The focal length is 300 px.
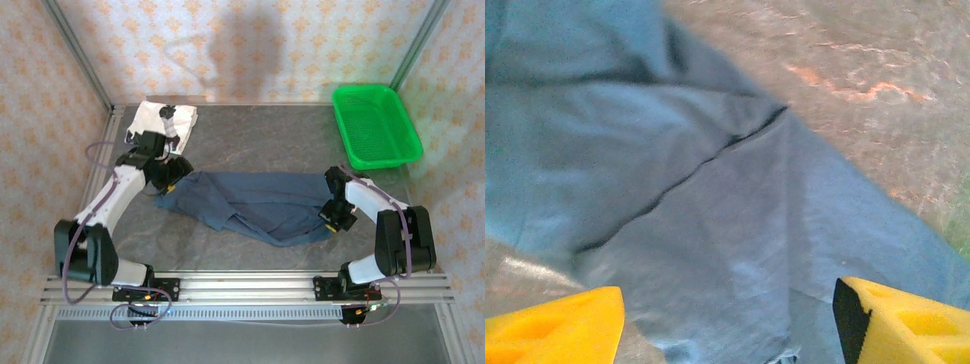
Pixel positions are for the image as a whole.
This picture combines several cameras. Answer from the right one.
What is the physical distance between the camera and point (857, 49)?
0.791 feet

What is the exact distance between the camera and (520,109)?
153 millimetres

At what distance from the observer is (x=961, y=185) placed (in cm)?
36.3

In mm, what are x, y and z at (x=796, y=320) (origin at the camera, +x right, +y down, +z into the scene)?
(70, 134, 288)

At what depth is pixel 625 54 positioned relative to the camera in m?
0.16

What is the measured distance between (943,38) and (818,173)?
18.6 cm

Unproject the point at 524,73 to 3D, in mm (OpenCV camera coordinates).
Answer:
(-102, -56, 150)

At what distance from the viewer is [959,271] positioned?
0.42m

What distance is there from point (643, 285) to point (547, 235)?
0.236 ft

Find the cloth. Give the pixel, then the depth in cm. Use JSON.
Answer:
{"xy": [713, 229], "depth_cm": 22.2}

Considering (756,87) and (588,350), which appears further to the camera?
(756,87)

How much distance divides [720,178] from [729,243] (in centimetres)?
5.3

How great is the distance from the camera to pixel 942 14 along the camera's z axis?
27.4 centimetres

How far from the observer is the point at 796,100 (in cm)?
22.7

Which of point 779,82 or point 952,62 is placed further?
point 952,62

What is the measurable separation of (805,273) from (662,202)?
158 mm

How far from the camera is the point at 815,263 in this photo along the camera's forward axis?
280 millimetres

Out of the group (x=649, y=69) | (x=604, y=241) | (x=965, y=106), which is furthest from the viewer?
(x=965, y=106)
